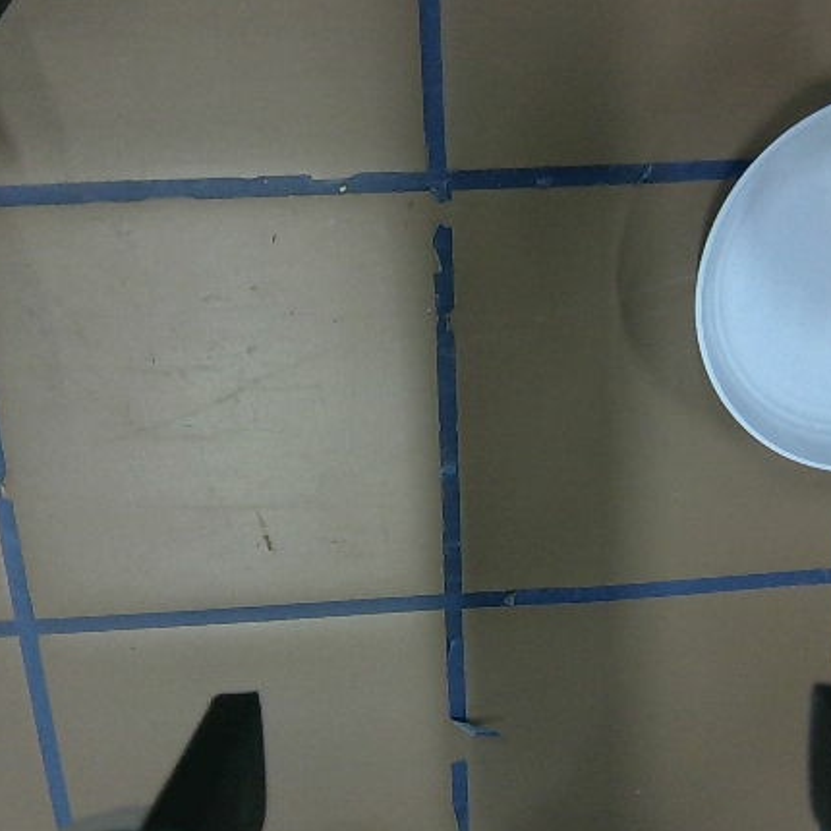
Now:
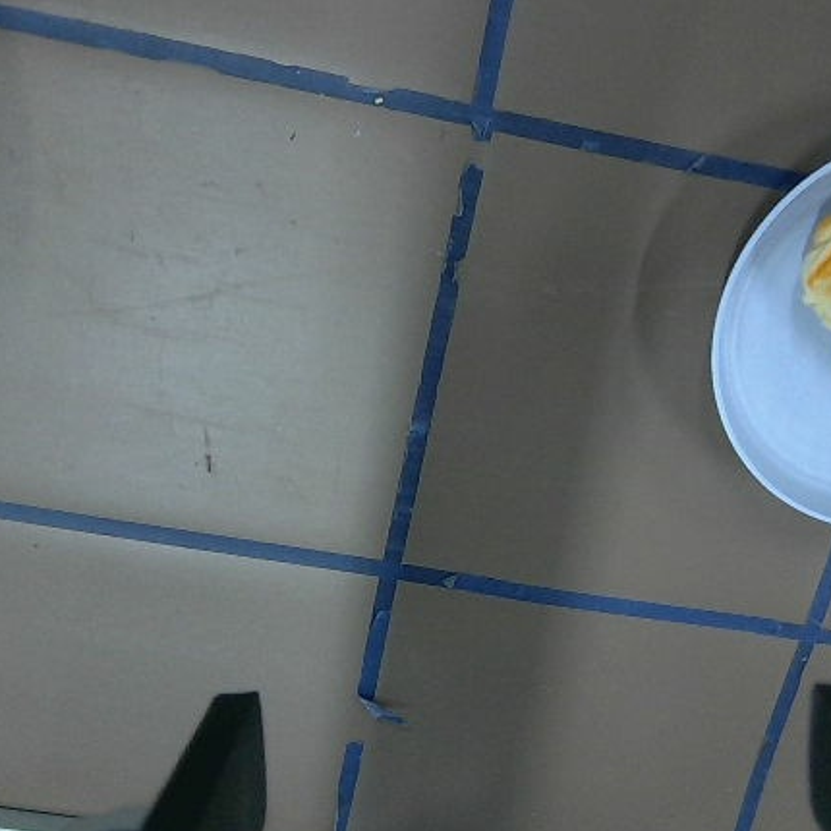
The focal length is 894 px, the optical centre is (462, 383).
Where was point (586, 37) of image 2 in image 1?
[517, 86]
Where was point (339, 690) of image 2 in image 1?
[431, 718]
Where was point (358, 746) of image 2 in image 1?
[462, 765]
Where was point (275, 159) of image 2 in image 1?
[263, 262]
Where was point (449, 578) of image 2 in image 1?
[509, 597]
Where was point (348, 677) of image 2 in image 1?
[437, 705]
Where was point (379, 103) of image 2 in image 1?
[344, 191]
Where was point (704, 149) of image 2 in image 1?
[650, 160]
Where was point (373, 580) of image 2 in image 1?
[440, 614]
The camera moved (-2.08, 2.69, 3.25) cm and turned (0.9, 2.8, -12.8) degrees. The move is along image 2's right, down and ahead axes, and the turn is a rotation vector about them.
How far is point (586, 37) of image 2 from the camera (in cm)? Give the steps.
Match in image 1: (517, 86)
Lens distortion: small
Without the rotation = (517, 86) rotated by (-0.9, -2.8, 12.8) degrees = (536, 117)
Parallax in y = 117 - 37 = 80 px
Pixels from centre = 117 - 383 = -266 px
Depth = (focal length * move down - pixels from centre * move ahead) / parallax = (894 * 2.69 - (-266) * 3.25) / 80 = (2404.86 - (-864.5)) / 80 = 3269.36 / 80 = 40.9 cm
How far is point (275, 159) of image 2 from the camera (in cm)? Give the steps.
Match in image 1: (263, 262)
Lens distortion: small
Without the rotation = (263, 262) rotated by (-0.9, -2.8, 12.8) degrees = (248, 229)
Parallax in y = 229 - 159 = 70 px
Pixels from centre = 229 - 383 = -154 px
Depth = (focal length * move down - pixels from centre * move ahead) / parallax = (894 * 2.69 - (-154) * 3.25) / 70 = (2404.86 - (-500.5)) / 70 = 2905.36 / 70 = 41.5 cm
